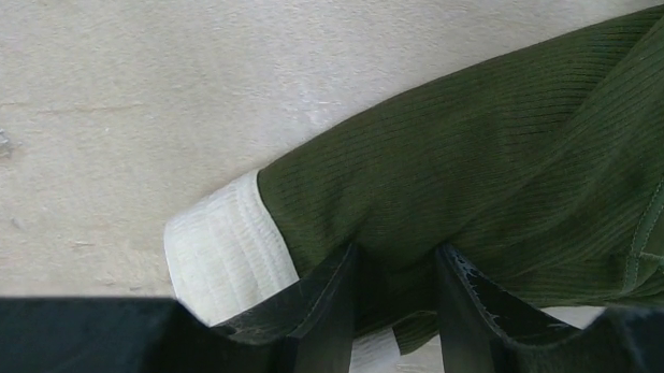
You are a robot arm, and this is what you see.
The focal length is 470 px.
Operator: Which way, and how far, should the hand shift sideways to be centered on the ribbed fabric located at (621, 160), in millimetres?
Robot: right: 66 millimetres
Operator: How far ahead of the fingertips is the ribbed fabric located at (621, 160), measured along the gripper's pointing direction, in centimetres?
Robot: 0.8 centimetres
